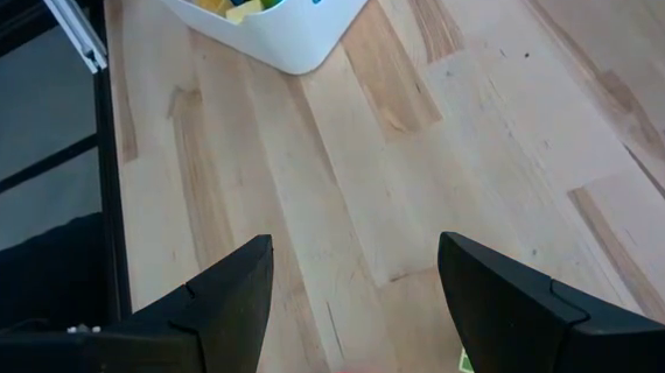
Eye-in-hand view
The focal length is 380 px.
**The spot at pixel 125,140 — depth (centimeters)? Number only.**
36

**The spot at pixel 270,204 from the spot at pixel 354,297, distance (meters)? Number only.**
0.09

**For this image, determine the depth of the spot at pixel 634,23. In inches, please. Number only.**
10

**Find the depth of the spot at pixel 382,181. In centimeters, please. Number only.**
27

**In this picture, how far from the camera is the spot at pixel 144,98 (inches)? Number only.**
14

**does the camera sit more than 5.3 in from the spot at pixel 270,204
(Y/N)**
Y

